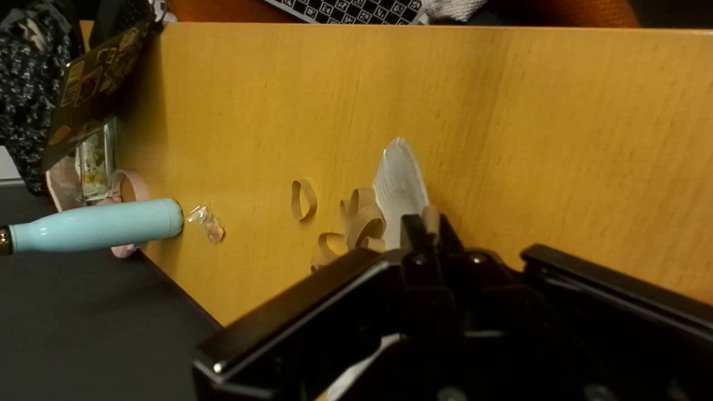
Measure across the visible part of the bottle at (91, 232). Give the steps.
Actual span ≈ 6.5 cm
Opposite edges: (89, 206), (93, 249)
Apparent span = √((93 − 89)² + (249 − 206)²) = 43 px
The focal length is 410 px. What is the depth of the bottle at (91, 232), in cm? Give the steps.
Distance from the camera = focal length × actual span ÷ apparent span = 410 × 6.5 ÷ 43 = 62.0 cm
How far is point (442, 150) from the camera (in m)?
0.357
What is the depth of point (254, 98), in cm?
53.7
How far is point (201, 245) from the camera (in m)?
0.677
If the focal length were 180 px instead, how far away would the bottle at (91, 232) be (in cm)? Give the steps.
Distance from the camera = focal length × actual span ÷ apparent span = 180 × 6.5 ÷ 43 = 27.2 cm
